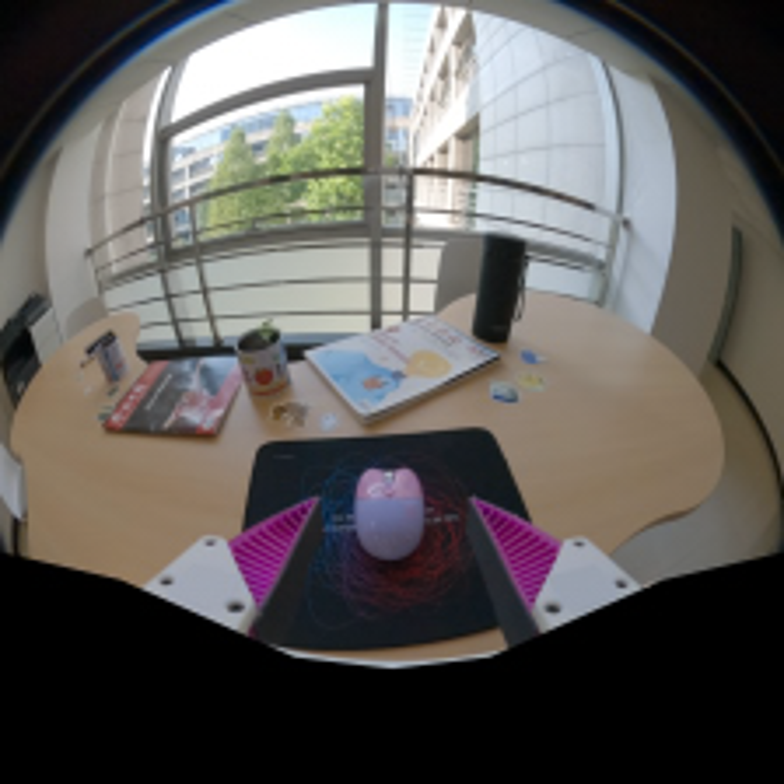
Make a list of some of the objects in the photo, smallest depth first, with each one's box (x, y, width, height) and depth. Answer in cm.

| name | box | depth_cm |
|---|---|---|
| black mouse pad | [245, 427, 283, 224] | 21.9 |
| pink computer mouse | [354, 469, 70, 91] | 25.8 |
| potted plant | [234, 318, 56, 78] | 38.9 |
| small sticker | [318, 413, 22, 17] | 40.1 |
| red magazine | [105, 357, 137, 77] | 42.4 |
| small sticker | [490, 382, 28, 20] | 46.1 |
| white book | [304, 315, 196, 109] | 47.3 |
| small sticker | [518, 374, 28, 18] | 47.9 |
| black cylindrical speaker | [472, 234, 56, 109] | 48.9 |

